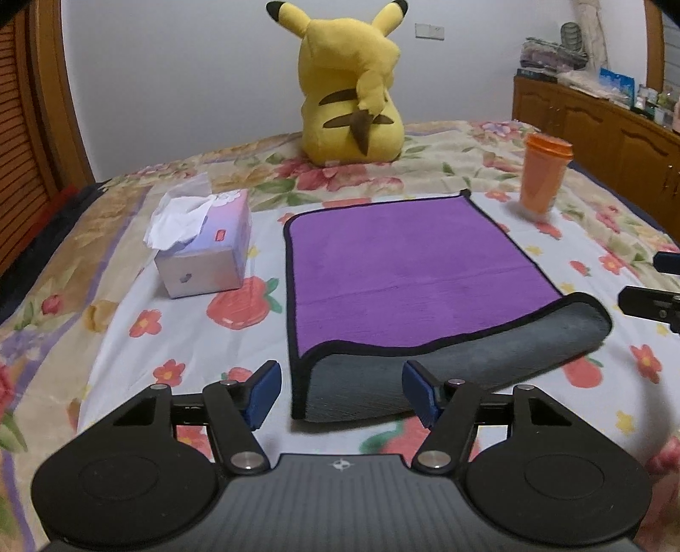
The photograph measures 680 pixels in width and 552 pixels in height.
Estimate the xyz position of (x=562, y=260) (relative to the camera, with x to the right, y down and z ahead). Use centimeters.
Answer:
(29.6, -4.6, 35.3)

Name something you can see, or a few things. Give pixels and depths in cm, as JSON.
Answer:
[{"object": "tissue box", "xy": [204, 251], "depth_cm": 29.7}, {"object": "orange lidded cup", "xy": [544, 174], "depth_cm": 37.8}, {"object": "purple towel", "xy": [395, 272], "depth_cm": 33.8}, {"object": "yellow Pikachu plush", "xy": [353, 89], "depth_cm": 56.4}]

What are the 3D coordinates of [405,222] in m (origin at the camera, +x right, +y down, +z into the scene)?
(0.084, -0.098, 0.420)

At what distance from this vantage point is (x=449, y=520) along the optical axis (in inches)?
1.63

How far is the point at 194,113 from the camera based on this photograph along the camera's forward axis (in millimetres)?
1304

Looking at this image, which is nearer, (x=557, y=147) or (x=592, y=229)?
(x=557, y=147)

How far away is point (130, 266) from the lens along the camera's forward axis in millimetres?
402

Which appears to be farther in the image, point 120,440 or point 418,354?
point 418,354

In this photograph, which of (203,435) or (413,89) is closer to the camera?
(203,435)

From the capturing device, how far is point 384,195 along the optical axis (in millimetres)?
538

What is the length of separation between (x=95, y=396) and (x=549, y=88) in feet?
6.734

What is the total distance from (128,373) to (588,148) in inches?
71.12

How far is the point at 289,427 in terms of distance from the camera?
212 mm

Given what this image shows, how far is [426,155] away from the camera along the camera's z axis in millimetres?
704

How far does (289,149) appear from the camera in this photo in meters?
0.764

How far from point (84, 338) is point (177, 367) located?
17.3 centimetres

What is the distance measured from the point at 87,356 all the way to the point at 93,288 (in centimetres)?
15.0

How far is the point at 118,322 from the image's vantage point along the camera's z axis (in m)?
0.288
